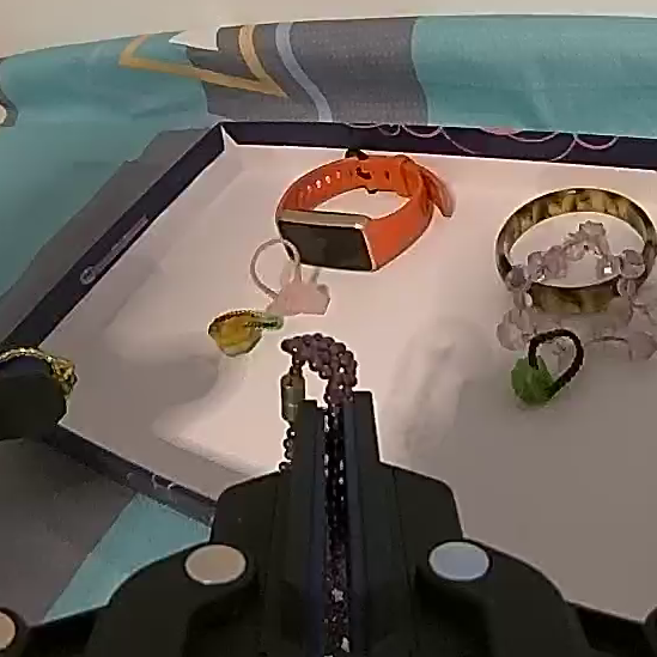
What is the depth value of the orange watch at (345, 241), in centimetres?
29.1
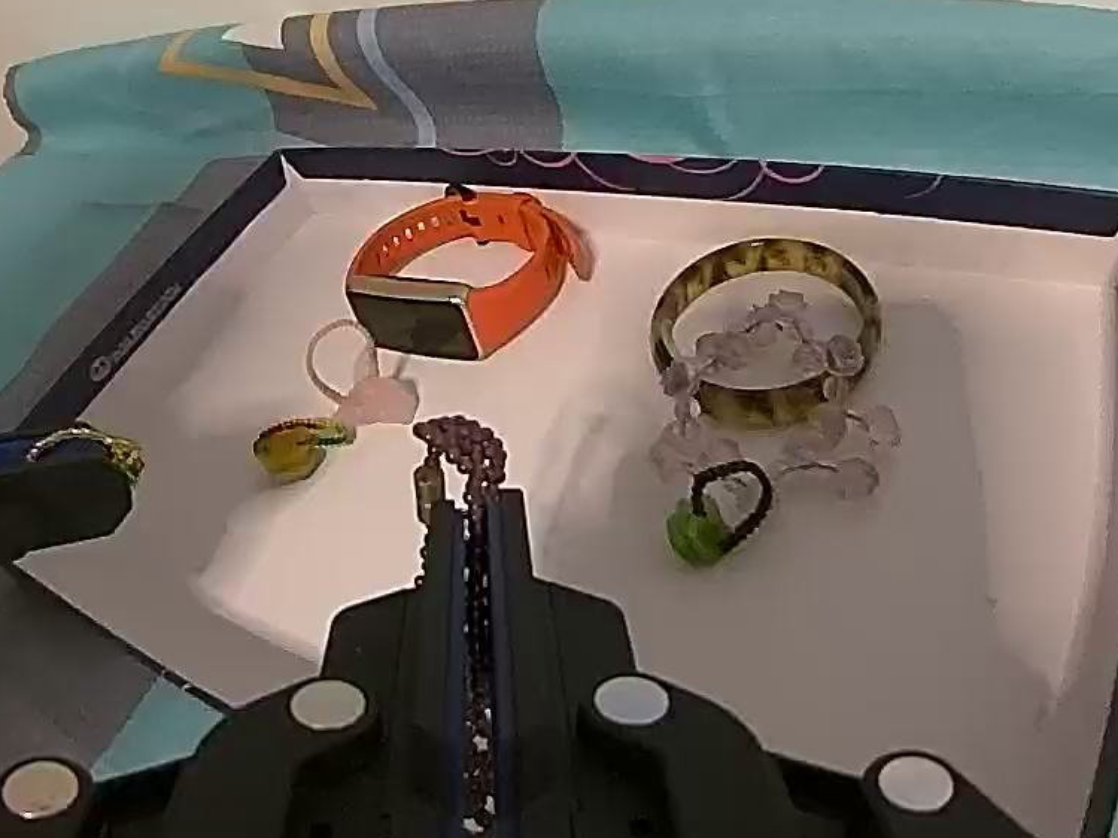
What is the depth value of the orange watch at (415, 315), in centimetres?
26.1
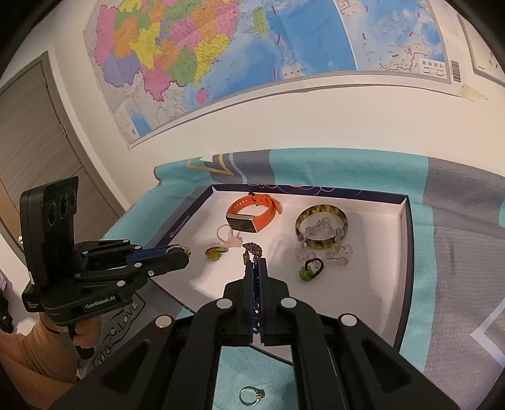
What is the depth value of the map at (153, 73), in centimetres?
30.6
